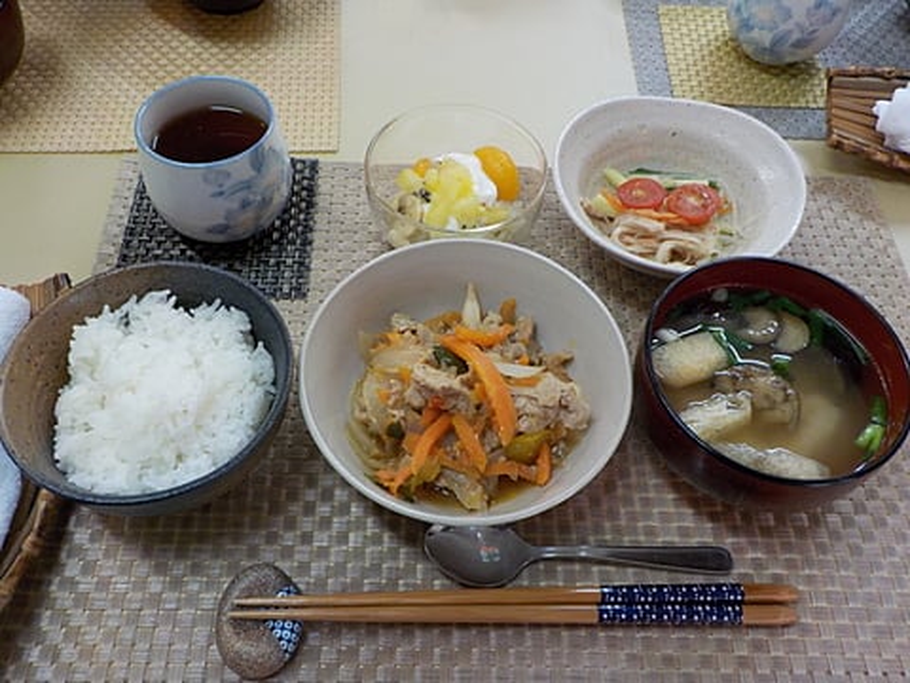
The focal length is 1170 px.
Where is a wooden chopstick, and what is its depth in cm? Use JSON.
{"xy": [529, 615], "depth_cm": 46.7}
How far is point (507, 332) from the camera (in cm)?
53.6
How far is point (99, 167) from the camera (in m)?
0.630
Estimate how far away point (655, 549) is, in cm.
48.7
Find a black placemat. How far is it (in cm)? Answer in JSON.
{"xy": [241, 258], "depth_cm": 58.5}
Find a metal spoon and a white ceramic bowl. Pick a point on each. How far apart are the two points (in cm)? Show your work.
Metal spoon: at (514, 556), depth ≈ 48.1 cm
White ceramic bowl: at (433, 296), depth ≈ 55.3 cm
Difference in the image plane ≈ 11.5 cm
Depth difference = 55.3 − 48.1 = 7.2 cm
Distance = √(difference in the image plane² + depth difference²) = √(11.5² + 7.2²) = 13.6 cm
